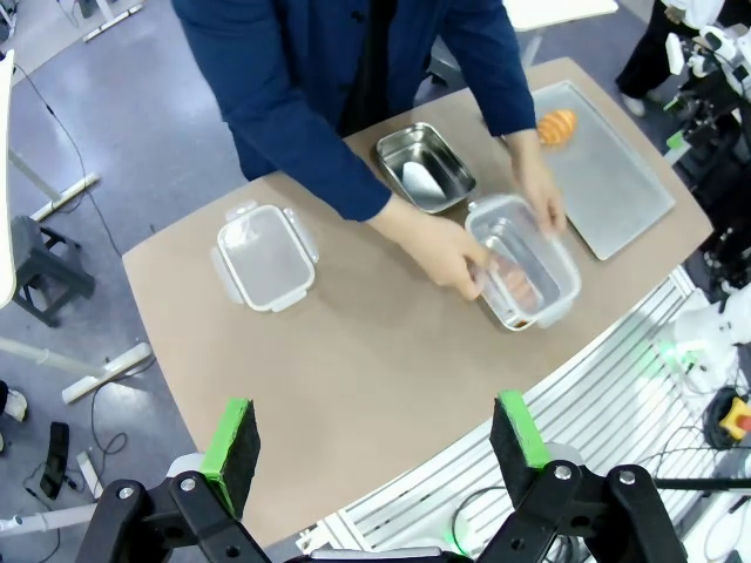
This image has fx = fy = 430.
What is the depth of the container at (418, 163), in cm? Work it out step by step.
True size: about 18.2 cm
Edges: (393, 133), (454, 204)
Size in pixels = sqrt((454 - 393)^2 + (204 - 133)^2) = 94 px
Distance = focal length * true size / size in pixels = 430 * 18.2 / 94 = 83.3 cm
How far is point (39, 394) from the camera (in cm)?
147.7
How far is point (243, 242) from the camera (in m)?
0.744
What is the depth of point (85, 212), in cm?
176.6
